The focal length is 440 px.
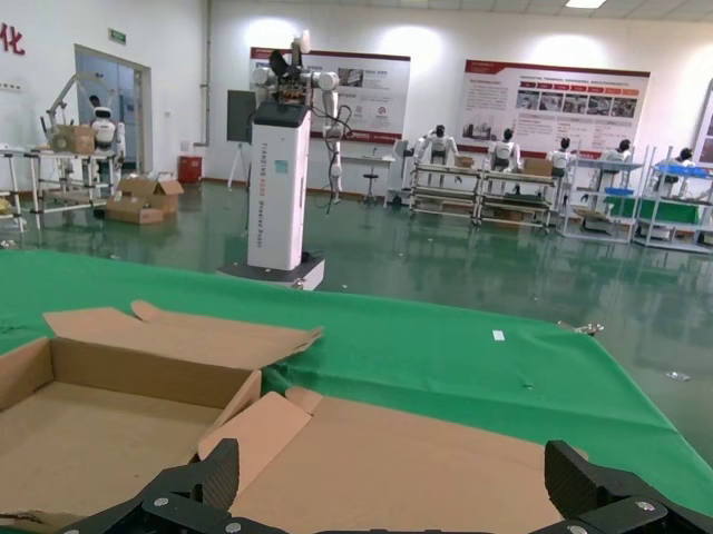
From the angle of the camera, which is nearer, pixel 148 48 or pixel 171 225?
pixel 171 225

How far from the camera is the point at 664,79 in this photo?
5.906m

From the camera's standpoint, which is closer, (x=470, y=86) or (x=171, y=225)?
(x=171, y=225)

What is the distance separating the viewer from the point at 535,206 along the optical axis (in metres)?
5.998

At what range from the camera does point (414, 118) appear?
6501mm

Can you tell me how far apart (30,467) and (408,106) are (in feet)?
22.021

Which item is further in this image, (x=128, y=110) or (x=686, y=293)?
(x=128, y=110)

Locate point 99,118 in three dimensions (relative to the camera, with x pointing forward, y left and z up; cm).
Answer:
(495.5, 297.3, 173.8)

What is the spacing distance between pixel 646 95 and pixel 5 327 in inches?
292.91

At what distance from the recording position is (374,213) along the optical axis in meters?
6.107

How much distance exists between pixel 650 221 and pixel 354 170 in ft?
13.269

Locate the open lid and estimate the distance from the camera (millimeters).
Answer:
[411,467], 392 millimeters

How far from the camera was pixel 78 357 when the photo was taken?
0.485 meters

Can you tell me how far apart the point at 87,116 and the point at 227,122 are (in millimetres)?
1922

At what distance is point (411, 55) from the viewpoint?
20.628ft

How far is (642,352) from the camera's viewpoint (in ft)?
8.691

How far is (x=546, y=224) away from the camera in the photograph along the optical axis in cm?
609.9

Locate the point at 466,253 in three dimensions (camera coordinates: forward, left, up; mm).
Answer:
(4568, -1121, 174)
